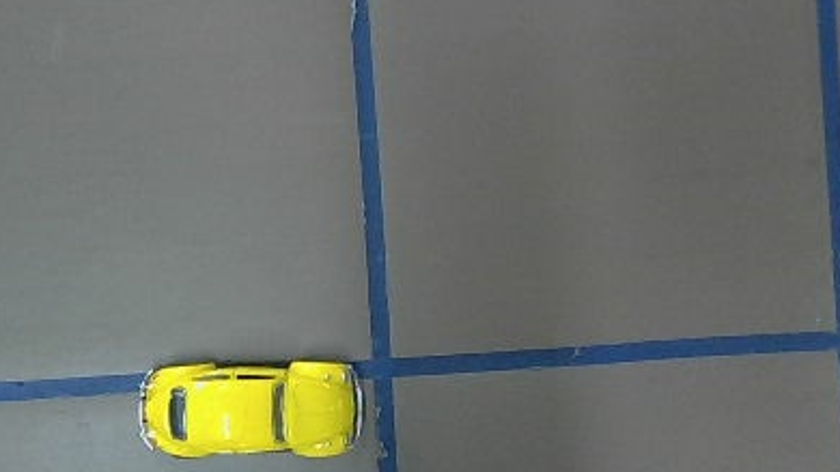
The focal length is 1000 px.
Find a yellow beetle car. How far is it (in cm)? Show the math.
Position in the image: (201, 408)
Edges: (141, 410), (360, 410)
Apparent size = 360 - 141 = 219 px
Physical size: about 11.0 cm
Distance from the camera = focal length * physical size / apparent size = 1000 * 11.0 / 219 = 50.2 cm
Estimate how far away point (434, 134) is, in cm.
52.0
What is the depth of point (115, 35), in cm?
52.3
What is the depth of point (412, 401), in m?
0.520
